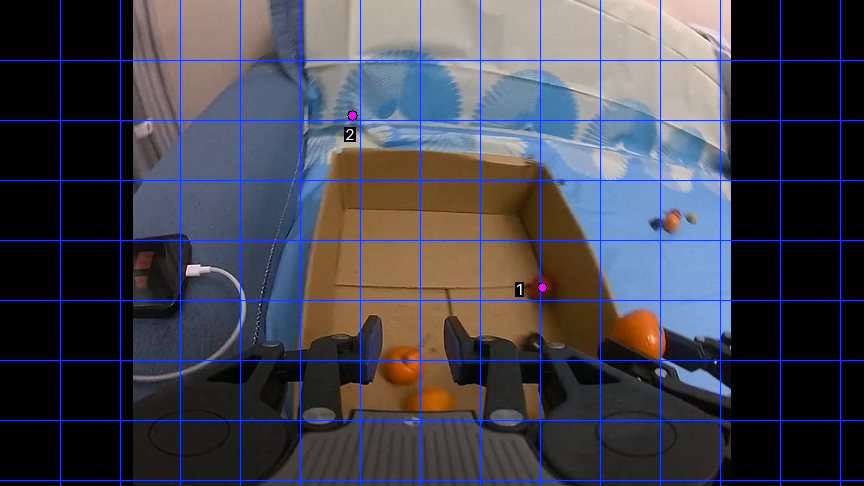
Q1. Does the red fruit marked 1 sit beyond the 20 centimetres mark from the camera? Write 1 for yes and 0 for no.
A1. 1

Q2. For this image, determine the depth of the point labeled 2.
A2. 60.5 centimetres

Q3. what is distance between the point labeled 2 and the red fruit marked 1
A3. 49.3 centimetres

